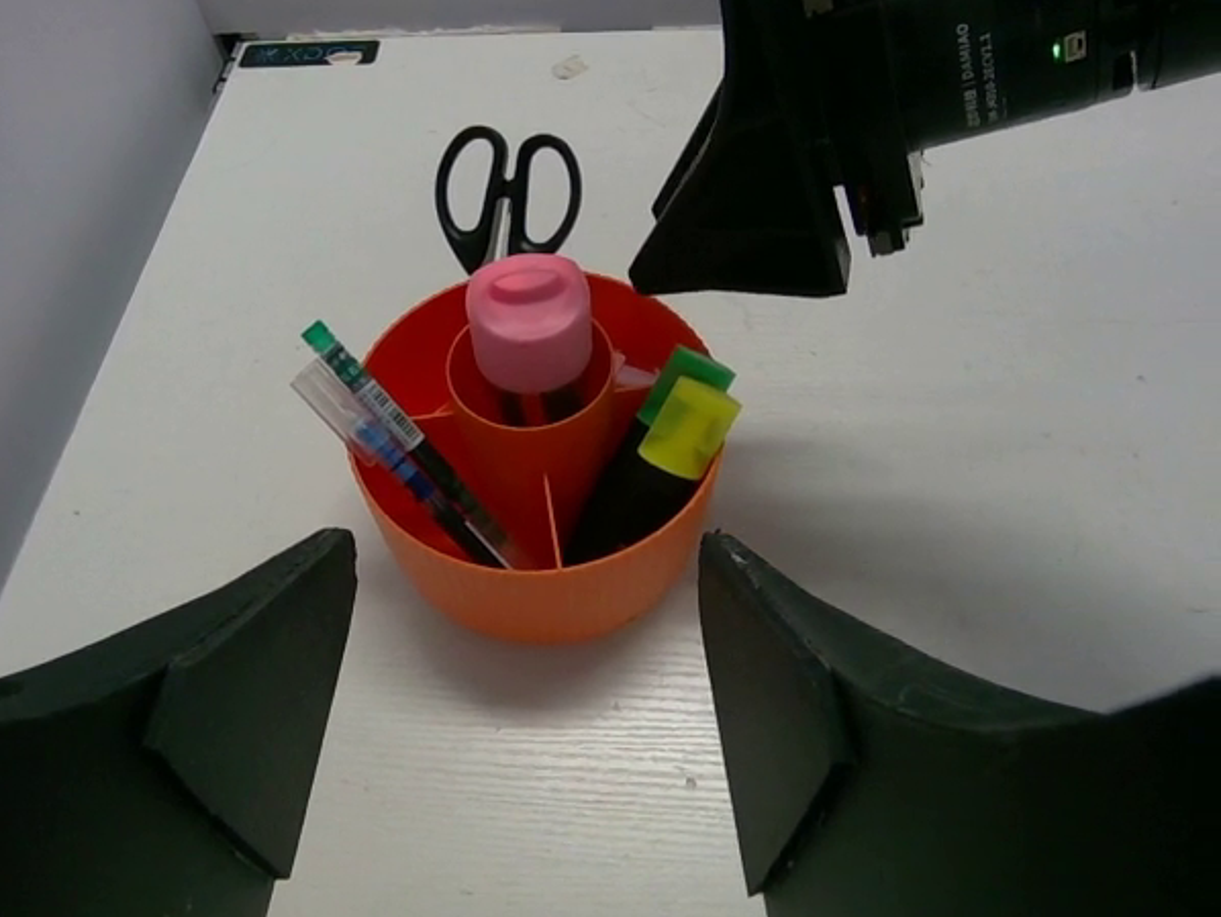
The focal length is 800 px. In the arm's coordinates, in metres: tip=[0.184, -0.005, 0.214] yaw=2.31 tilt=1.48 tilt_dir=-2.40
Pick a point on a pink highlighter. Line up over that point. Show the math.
Pink highlighter: pixel (529, 301)
Going straight down, the gripper lands at: (548, 793)
Error right in the image ≈ -0.003 m
Error up in the image ≈ 0.119 m
Image right, in the arm's axes = (cos(yaw), sin(yaw)) = (cos(2.31), sin(2.31)) = (-0.674, 0.739)
Image up, in the arm's axes = (-sin(yaw), cos(yaw)) = (-0.739, -0.674)
Move = error right × image right + error up × image up = -0.003 × (-0.674, 0.739) + 0.119 × (-0.739, -0.674) = (-0.086, -0.082) m
Goal = tip + move = (0.184, -0.005) + (-0.086, -0.082) = (0.098, -0.087) m
Length of the move = √((-0.086)² + (-0.082)²) = 0.119 m
Lined up before moving (within 0.02 m)? 0.119 ≥ 0.02, so no
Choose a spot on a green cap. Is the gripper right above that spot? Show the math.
Green cap: pixel (687, 362)
Going straight down, the gripper lands at: (548, 793)
Error right in the image ≈ 0.054 m
Error up in the image ≈ 0.127 m
Image right, in the arm's axes = (cos(yaw), sin(yaw)) = (cos(2.31), sin(2.31)) = (-0.674, 0.739)
Image up, in the arm's axes = (-sin(yaw), cos(yaw)) = (-0.739, -0.674)
Move = error right × image right + error up × image up = 0.054 × (-0.674, 0.739) + 0.127 × (-0.739, -0.674) = (-0.130, -0.046) m
Goal = tip + move = (0.184, -0.005) + (-0.130, -0.046) = (0.054, -0.051) m
Length of the move = √((-0.130)² + (-0.046)²) = 0.138 m
Lined up (within 0.02 m)? 0.138 ≥ 0.02, so no
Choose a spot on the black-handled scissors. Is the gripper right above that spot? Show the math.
Black-handled scissors: pixel (478, 244)
Going straight down, the gripper lands at: (548, 793)
Error right in the image ≈ -0.028 m
Error up in the image ≈ 0.200 m
Image right, in the arm's axes = (cos(yaw), sin(yaw)) = (cos(2.31), sin(2.31)) = (-0.674, 0.739)
Image up, in the arm's axes = (-sin(yaw), cos(yaw)) = (-0.739, -0.674)
Move = error right × image right + error up × image up = -0.028 × (-0.674, 0.739) + 0.200 × (-0.739, -0.674) = (-0.129, -0.155) m
Goal = tip + move = (0.184, -0.005) + (-0.129, -0.155) = (0.055, -0.160) m
Length of the move = √((-0.129)² + (-0.155)²) = 0.202 m
Lined up (within 0.02 m)? 0.202 ≥ 0.02, so no
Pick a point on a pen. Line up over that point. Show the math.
Pen: pixel (315, 382)
Going straight down, the gripper lands at: (548, 793)
Error right in the image ≈ -0.083 m
Error up in the image ≈ 0.118 m
Image right, in the arm's axes = (cos(yaw), sin(yaw)) = (cos(2.31), sin(2.31)) = (-0.674, 0.739)
Image up, in the arm's axes = (-sin(yaw), cos(yaw)) = (-0.739, -0.674)
Move = error right × image right + error up × image up = -0.083 × (-0.674, 0.739) + 0.118 × (-0.739, -0.674) = (-0.031, -0.141) m
Goal = tip + move = (0.184, -0.005) + (-0.031, -0.141) = (0.153, -0.146) m
Length of the move = √((-0.031)² + (-0.141)²) = 0.144 m
Lined up before moving (within 0.02 m)? 0.144 ≥ 0.02, so no
